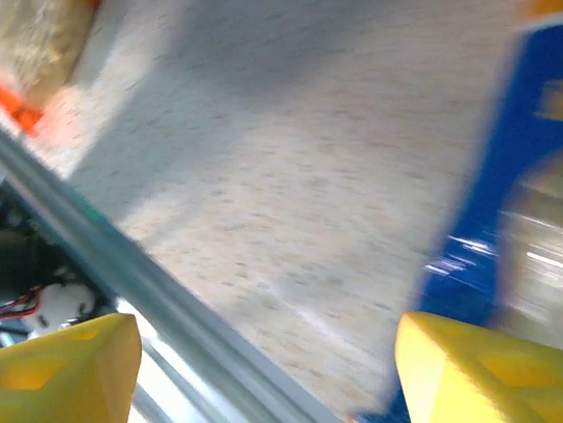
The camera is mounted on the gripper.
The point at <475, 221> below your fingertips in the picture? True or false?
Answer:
False.
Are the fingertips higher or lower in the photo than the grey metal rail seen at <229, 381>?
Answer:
In the photo, the fingertips appear higher than the grey metal rail seen at <229, 381>.
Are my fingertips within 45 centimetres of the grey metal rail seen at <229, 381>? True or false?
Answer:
True
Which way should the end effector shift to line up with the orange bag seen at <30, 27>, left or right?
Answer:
I'm going with left.
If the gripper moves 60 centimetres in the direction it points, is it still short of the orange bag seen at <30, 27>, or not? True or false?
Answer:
False
